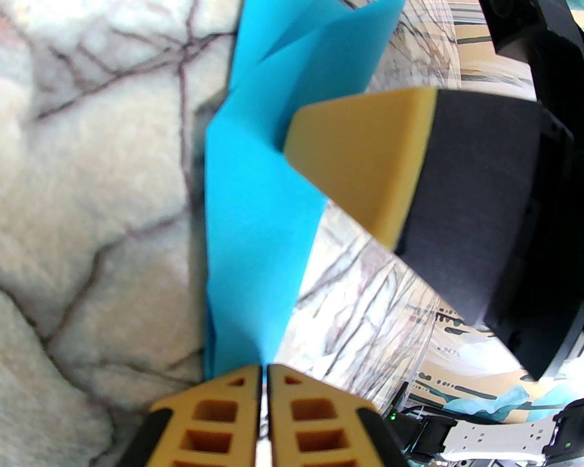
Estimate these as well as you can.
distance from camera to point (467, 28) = 420 millimeters
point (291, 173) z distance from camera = 87 millimeters
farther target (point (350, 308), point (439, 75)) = point (439, 75)
